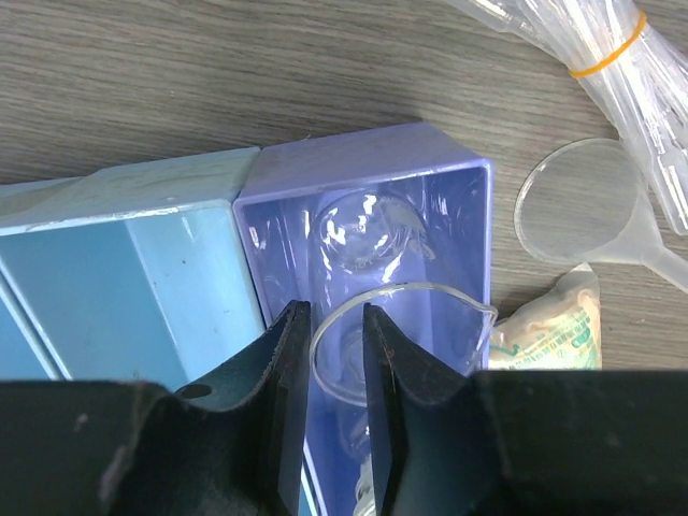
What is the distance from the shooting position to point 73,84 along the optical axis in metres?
0.169

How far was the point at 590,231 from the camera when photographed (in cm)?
20.8

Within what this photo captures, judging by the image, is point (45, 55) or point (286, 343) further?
point (45, 55)

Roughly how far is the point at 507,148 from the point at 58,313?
0.189 m

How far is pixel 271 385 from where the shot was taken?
77 mm

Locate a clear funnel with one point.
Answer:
[581,204]

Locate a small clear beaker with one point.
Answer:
(431, 291)

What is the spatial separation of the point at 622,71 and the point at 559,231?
0.081m

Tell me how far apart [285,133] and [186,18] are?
0.056 m

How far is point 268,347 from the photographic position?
0.323 feet

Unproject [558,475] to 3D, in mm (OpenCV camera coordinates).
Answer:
(15, 15, 30)

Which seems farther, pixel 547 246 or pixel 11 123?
pixel 547 246

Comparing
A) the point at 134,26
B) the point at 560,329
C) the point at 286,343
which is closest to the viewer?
the point at 286,343

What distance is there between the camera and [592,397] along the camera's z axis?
3.4 cm

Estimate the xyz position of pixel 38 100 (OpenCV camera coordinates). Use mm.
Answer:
(-126, -65, 171)

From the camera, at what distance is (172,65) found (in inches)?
6.55

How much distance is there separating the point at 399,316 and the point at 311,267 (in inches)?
2.20

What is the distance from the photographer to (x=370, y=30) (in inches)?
6.43

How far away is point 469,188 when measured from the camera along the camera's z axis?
0.435 feet
